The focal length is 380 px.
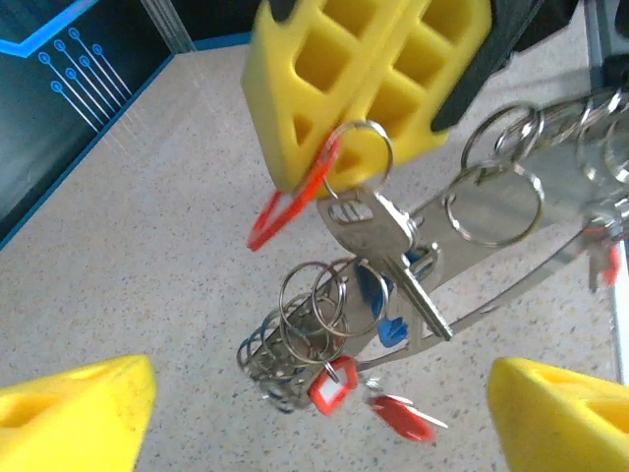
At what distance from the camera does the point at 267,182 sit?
0.451 meters

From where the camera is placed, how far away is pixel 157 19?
2.520ft

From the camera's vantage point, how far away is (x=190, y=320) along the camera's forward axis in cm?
36.3

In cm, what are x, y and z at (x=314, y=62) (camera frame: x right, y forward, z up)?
(0.0, 8.6, 3.9)

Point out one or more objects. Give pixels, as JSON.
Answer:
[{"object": "small split ring", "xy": [359, 157]}, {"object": "silvery key", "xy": [393, 251]}, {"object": "blue-headed key", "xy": [379, 307]}, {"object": "red-headed keys", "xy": [398, 415]}]

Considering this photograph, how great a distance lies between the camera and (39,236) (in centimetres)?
52.7

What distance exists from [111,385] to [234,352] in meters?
0.263

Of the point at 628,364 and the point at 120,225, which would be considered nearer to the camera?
the point at 628,364

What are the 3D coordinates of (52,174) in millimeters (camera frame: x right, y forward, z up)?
(-434, 627, 101)

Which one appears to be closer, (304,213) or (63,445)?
(63,445)

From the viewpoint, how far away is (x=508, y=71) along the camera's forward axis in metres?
0.447

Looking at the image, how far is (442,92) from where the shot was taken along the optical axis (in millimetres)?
86

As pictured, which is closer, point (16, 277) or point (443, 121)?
point (443, 121)

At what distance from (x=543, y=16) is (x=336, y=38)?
3.03 inches

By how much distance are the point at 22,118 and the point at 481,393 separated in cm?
70.9

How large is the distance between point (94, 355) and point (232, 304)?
5.83 inches

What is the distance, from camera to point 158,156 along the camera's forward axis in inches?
22.01

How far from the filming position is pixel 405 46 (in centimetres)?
8.4
